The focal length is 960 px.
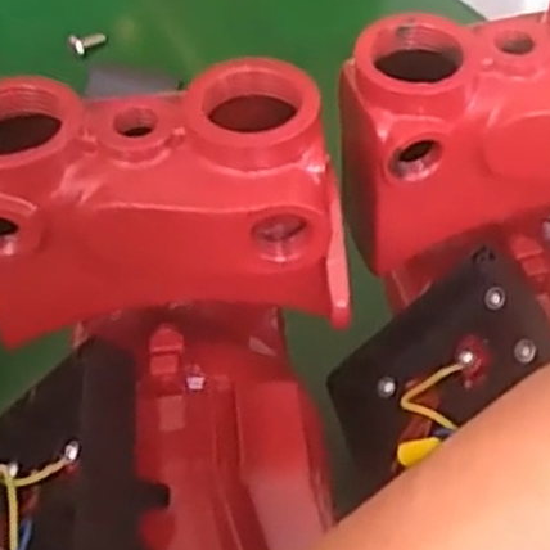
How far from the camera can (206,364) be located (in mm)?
359

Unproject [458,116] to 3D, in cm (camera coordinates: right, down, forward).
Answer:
(6.0, -5.2, 30.7)

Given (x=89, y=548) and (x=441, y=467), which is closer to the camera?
(x=441, y=467)

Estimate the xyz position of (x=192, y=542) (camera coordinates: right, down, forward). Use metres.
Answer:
(-0.026, 0.086, 0.320)

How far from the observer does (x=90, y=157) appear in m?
0.292

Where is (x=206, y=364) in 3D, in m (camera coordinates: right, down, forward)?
(-0.025, 0.032, 0.359)

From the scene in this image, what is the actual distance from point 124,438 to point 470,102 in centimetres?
15.2

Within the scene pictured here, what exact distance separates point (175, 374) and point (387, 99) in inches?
4.65

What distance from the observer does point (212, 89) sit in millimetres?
297

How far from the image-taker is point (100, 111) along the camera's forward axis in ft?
0.977

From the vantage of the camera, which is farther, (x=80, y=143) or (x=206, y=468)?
(x=206, y=468)

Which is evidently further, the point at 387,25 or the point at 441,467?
the point at 387,25

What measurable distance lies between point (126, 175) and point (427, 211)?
0.104 metres

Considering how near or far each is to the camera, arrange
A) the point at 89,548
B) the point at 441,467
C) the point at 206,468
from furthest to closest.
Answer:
1. the point at 206,468
2. the point at 89,548
3. the point at 441,467

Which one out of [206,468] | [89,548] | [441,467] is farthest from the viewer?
[206,468]

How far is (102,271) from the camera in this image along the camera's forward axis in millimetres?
307

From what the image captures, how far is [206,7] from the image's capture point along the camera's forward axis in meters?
0.756

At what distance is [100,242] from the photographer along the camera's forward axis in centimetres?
29.8

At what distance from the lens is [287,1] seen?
73.2cm

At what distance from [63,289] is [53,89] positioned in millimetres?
63

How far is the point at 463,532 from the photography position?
0.696ft

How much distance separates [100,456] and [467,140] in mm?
151
